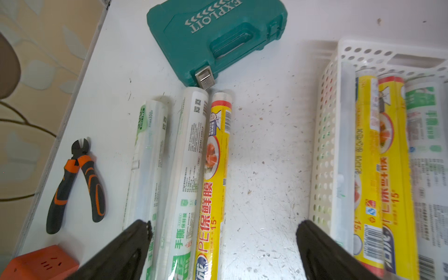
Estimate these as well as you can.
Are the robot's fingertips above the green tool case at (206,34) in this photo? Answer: No
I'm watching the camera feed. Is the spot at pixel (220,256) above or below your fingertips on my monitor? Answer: Below
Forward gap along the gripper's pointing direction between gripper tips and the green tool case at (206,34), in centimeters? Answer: 29.1 centimeters
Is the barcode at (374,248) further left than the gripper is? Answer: No
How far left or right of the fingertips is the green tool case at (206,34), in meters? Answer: Left: 0.033 meters
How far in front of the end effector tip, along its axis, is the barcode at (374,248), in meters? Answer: 0.063 meters
